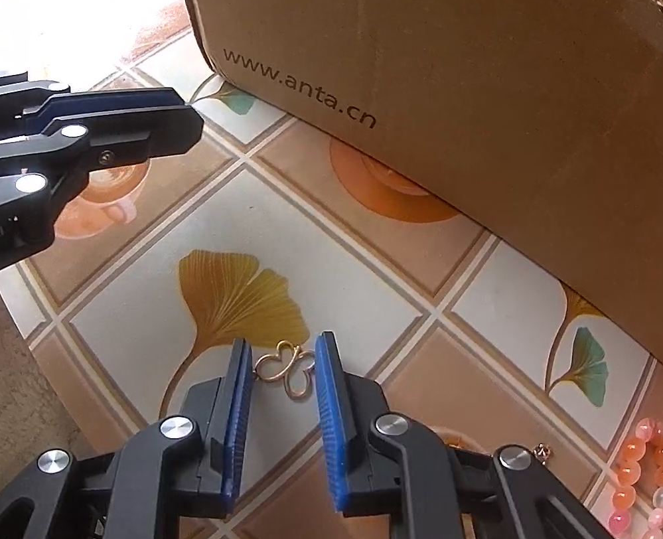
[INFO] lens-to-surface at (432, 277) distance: 14 centimetres
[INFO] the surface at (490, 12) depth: 8 centimetres
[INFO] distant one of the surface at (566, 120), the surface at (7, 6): The surface at (7, 6)
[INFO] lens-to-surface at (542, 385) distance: 13 centimetres
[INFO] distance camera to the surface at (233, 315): 13 centimetres
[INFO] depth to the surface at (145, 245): 14 centimetres
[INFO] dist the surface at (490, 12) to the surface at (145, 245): 14 centimetres
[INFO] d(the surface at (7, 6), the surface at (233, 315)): 201 centimetres
